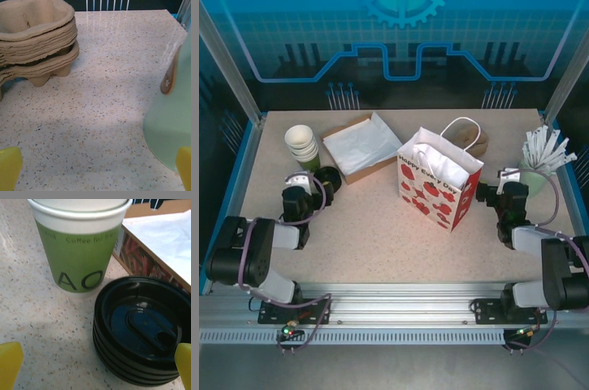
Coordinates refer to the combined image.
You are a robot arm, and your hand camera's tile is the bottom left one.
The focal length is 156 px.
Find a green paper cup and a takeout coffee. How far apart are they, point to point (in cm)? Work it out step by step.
Green paper cup: at (78, 258), depth ≈ 13.6 cm
Takeout coffee: at (152, 326), depth ≈ 13.3 cm
Offset across the image ≈ 8.7 cm
Depth offset = 13.6 - 13.3 = 0.3 cm
Total distance = √(offset across the image² + depth offset²) = √(8.7² + 0.3²) = 8.7 cm
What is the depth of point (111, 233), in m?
0.127
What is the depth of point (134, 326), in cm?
13.1
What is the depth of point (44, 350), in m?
0.151
